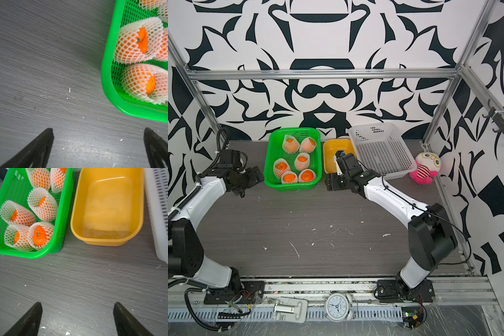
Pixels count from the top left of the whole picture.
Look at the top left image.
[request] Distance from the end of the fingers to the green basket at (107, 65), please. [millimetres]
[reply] 82 millimetres
